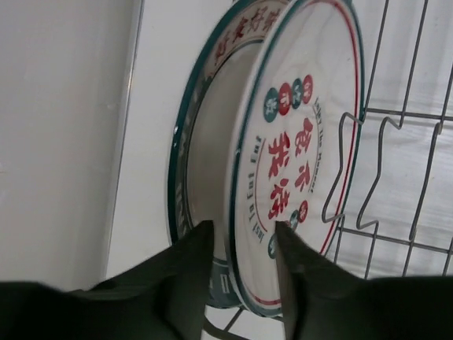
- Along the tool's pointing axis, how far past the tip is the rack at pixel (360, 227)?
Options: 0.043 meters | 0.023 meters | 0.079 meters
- 0.079 meters
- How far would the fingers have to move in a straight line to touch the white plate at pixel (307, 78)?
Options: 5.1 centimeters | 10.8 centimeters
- 10.8 centimeters
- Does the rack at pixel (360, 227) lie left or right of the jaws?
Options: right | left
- right
